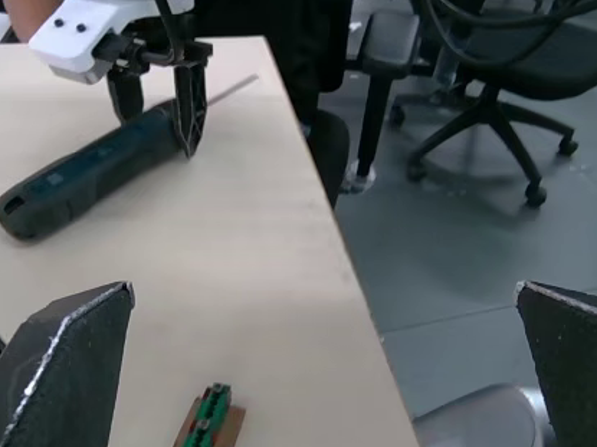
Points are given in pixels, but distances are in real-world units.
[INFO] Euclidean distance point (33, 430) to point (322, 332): 265 millimetres
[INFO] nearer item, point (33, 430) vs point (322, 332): Point (33, 430)
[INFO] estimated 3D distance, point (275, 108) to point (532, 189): 1115 millimetres
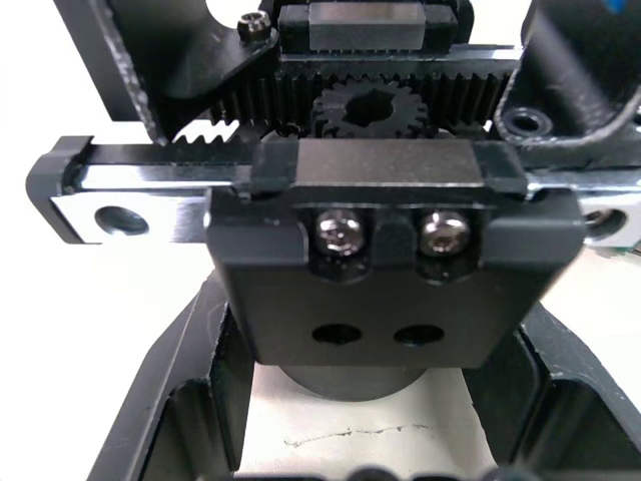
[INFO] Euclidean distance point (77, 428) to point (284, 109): 84 millimetres
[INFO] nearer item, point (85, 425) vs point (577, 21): Point (577, 21)
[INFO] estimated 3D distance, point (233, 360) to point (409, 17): 62 millimetres
